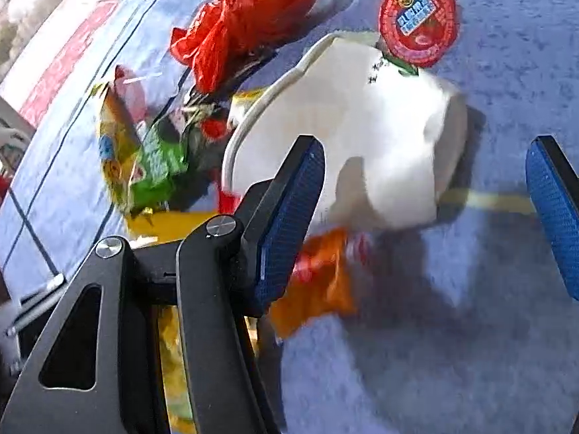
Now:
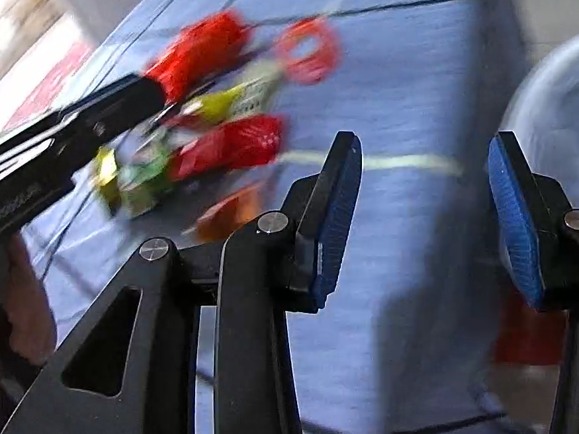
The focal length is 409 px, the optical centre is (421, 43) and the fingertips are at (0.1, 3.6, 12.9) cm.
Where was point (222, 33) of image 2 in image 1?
out of view
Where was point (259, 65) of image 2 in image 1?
[336, 35]
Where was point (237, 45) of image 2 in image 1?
[301, 4]
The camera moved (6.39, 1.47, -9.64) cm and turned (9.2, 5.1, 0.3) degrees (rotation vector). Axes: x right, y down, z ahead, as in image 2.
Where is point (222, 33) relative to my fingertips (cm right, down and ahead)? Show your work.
Same point in image 1: out of view, so can't triangulate
Estimated depth ~ 32.3 cm
Right of the camera ~ -17.2 cm
Down from the camera ~ -0.8 cm
Offset = (right, down, depth) - fingertips = (-17.2, -0.8, 32.3) - (0.1, 3.6, 12.9) = (-17.3, -4.4, 19.4) cm
If I closed now, would that point be between the fingertips? no
